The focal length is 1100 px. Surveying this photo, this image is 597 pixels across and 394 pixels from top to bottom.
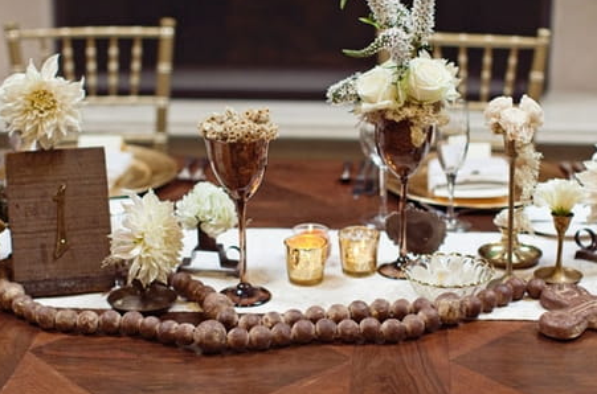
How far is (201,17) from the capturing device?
194 inches

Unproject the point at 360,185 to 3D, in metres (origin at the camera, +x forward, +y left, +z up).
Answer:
(2.22, -0.13, 0.02)

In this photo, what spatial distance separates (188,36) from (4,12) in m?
0.80

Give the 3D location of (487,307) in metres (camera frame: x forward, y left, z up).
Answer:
(1.54, -0.27, -0.16)

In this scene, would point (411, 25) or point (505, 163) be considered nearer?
point (411, 25)

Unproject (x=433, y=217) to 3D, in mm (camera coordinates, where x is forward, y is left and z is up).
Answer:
(1727, -212, -32)

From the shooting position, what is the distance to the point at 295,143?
4.49 metres

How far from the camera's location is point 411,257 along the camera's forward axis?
1737mm

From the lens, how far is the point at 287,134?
178 inches

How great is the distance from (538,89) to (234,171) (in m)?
1.39

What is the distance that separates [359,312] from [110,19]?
12.2 feet

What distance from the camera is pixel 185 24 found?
16.2ft

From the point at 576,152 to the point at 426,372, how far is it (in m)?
3.05

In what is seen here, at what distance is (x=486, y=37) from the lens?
2.82 m

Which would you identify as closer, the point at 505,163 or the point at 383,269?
the point at 383,269

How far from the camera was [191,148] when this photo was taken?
4.41 m

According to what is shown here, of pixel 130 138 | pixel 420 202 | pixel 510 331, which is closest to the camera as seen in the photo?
pixel 510 331

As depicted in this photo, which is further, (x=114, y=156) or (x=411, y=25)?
(x=114, y=156)

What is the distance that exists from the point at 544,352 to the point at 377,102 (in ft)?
1.39

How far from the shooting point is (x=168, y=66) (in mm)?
2920

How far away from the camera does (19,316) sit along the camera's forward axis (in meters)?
1.56

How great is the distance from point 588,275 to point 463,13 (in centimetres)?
321

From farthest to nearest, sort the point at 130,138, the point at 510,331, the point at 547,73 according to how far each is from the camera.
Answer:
the point at 547,73, the point at 130,138, the point at 510,331
